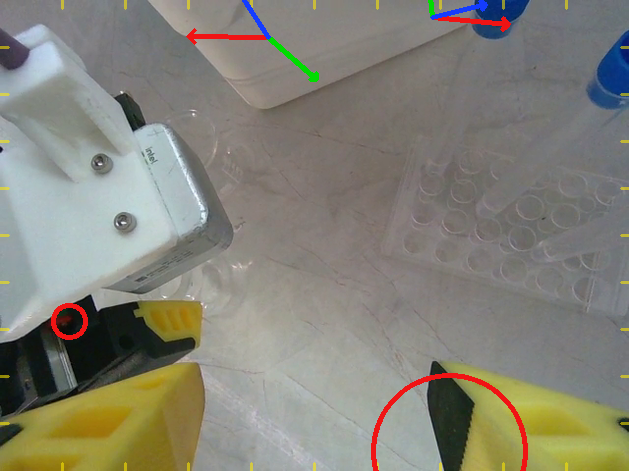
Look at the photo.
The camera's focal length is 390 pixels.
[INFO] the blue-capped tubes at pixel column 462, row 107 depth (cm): 17.5
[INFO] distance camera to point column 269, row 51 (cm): 23.5
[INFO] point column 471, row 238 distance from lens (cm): 25.1
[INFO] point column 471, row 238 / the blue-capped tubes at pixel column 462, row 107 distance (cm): 10.4
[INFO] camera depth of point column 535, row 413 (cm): 7.0
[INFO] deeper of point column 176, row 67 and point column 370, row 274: point column 176, row 67
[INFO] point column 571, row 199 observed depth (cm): 24.4
